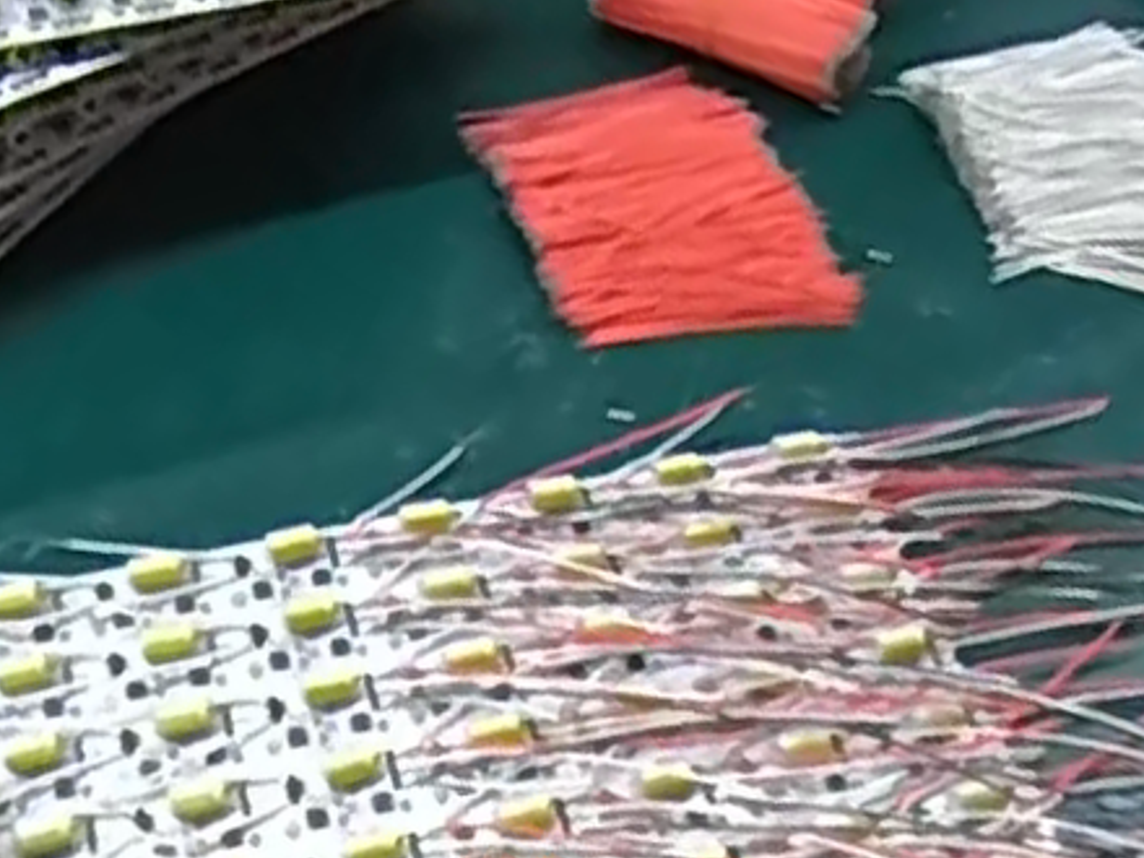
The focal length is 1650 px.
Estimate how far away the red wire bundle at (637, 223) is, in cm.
51.2
